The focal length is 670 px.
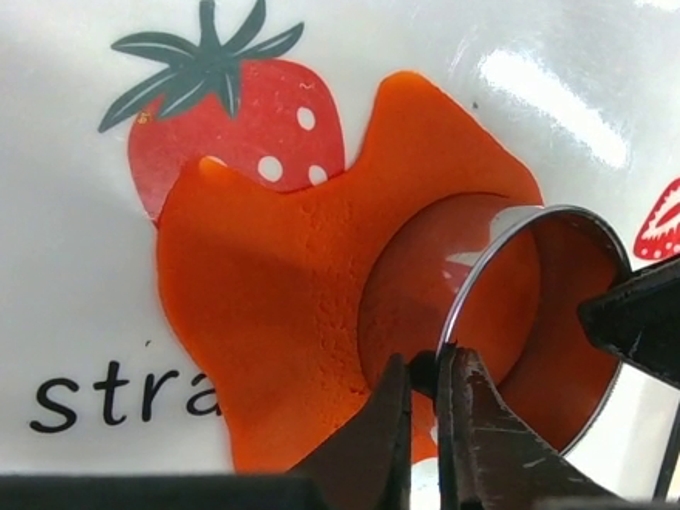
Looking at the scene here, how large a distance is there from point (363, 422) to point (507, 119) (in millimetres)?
105

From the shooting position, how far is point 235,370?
15.2 cm

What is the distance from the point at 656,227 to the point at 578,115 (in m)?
0.064

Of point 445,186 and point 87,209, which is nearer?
point 87,209

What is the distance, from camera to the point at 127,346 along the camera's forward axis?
0.455 ft

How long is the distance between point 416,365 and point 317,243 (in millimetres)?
36

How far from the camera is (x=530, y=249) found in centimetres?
18.6

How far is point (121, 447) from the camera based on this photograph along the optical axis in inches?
5.62

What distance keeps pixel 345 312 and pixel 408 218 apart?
2.8 centimetres

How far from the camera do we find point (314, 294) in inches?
6.21

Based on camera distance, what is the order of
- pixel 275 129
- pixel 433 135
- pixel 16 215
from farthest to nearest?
pixel 433 135
pixel 275 129
pixel 16 215

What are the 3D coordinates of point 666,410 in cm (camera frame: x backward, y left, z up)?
(-26.3, -13.8, -6.6)

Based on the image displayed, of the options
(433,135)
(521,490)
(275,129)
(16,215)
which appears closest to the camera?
(521,490)

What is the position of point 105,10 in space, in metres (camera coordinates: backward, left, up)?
(-0.122, 0.039, 0.042)

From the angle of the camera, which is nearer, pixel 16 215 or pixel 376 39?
pixel 16 215

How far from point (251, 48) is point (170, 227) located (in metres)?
0.039

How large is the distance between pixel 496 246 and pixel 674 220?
12.7cm

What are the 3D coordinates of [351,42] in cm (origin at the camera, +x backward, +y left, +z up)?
(-14.8, -0.3, 4.6)

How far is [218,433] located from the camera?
15.4 centimetres

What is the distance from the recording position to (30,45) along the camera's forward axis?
118 mm

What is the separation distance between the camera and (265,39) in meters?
0.138

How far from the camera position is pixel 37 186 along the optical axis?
0.124m
